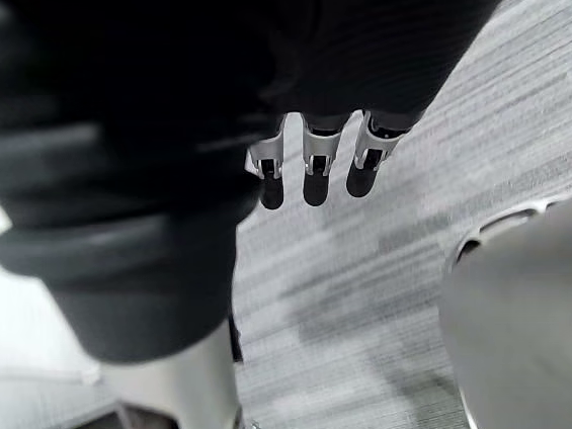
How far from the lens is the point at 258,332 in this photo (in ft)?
2.081

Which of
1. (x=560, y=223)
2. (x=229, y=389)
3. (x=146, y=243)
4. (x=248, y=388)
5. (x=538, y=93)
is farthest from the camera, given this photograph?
(x=248, y=388)

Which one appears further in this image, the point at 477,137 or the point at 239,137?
the point at 477,137

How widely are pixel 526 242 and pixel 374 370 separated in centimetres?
46.5

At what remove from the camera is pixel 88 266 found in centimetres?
5.1

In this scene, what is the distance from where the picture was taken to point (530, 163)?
0.466m

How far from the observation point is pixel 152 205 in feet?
0.175

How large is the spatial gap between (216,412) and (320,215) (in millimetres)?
540

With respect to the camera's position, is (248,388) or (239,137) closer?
(239,137)

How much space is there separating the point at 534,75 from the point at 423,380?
521 mm

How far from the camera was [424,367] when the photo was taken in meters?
0.495

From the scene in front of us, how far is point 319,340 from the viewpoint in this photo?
0.576 m

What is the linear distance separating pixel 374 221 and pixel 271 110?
52.3cm

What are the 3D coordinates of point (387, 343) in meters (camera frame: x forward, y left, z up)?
(0.523, -0.175, -0.225)

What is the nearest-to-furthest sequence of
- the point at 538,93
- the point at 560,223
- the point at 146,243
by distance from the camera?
the point at 146,243 → the point at 560,223 → the point at 538,93

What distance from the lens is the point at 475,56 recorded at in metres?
0.516

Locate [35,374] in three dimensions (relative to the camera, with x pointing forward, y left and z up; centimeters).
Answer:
(34.8, 28.8, -18.5)

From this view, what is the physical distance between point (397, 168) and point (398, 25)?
53.0cm

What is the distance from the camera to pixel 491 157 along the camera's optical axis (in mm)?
489

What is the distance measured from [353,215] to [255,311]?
11.36 inches

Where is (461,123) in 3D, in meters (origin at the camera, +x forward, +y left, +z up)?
(0.514, -0.295, 0.152)

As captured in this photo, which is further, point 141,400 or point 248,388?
point 248,388

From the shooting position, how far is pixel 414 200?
1.743 feet
